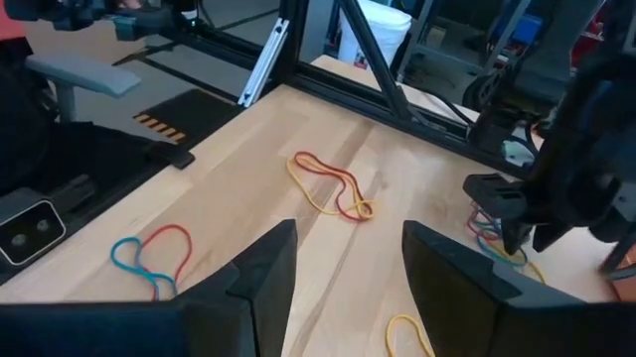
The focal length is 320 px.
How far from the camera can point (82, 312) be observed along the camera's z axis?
1.35 inches

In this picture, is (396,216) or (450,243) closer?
(450,243)

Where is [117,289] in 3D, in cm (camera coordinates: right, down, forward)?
(-16.7, 9.0, 26.3)

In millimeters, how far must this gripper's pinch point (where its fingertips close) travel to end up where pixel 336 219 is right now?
261

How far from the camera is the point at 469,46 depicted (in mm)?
2736

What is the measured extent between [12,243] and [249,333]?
28.5 centimetres

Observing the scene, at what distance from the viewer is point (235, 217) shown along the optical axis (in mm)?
341

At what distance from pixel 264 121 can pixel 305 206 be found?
0.18 meters

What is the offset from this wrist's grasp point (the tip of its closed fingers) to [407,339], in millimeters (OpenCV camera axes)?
(66, 122, 172)

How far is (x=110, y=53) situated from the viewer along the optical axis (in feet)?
6.90

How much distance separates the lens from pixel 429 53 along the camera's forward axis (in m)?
2.52

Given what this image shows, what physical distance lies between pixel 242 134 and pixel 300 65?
0.679 ft

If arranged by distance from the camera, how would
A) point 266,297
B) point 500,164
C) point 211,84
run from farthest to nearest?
point 211,84 > point 500,164 > point 266,297

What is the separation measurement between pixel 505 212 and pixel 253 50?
0.51m

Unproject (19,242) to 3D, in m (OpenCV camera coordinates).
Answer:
(-0.232, 0.048, 0.246)

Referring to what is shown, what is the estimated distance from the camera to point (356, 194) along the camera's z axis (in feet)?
1.32

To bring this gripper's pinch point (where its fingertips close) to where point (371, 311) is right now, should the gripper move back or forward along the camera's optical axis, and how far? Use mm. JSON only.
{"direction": "forward", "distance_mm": 185}

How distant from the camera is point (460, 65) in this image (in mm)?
2490

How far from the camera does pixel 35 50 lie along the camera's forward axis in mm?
1577

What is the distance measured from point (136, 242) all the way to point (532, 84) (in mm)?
498

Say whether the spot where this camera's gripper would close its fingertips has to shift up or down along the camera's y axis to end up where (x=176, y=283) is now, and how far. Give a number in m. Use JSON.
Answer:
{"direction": "down", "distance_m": 0.071}

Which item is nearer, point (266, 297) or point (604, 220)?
point (266, 297)

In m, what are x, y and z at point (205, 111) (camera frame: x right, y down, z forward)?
(-0.691, -0.408, 1.922)

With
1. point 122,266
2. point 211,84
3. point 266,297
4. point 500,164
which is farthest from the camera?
point 211,84

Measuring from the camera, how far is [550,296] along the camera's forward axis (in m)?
0.06

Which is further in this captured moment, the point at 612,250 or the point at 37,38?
the point at 37,38

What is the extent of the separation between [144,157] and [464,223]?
401 mm
